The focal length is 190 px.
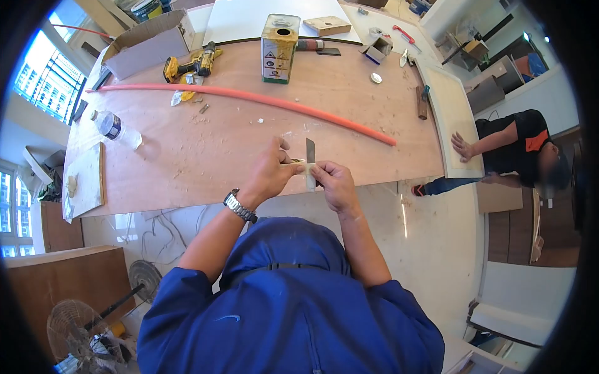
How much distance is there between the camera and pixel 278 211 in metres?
1.381

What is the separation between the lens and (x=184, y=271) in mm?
247

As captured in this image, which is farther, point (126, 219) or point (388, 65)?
point (126, 219)

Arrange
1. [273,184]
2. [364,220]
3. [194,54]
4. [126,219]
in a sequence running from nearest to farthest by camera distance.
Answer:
[273,184], [364,220], [194,54], [126,219]

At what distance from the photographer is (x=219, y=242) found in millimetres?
308

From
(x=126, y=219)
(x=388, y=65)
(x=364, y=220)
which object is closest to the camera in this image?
(x=364, y=220)

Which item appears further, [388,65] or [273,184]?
[388,65]

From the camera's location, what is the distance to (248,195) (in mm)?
333

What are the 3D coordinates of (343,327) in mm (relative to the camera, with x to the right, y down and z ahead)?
(54, 165, 180)

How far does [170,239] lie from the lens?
47.30 inches

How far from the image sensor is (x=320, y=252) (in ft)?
1.105

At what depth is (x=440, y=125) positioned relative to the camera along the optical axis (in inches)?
28.89

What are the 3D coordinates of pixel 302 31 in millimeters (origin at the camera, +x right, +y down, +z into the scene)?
(24, -742, 704)

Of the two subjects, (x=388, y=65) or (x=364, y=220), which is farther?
(x=388, y=65)

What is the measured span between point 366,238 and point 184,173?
1.886 feet

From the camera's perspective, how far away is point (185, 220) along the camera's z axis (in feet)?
4.070

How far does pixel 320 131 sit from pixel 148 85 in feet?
2.523

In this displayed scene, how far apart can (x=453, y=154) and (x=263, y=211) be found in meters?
1.258

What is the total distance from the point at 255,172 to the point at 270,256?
0.152m

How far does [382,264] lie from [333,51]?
86.8 cm

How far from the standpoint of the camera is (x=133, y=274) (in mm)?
1111

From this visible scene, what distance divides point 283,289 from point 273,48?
1.980 feet

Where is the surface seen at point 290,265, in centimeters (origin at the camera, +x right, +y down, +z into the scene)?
(-1.4, 12.8, 29.5)
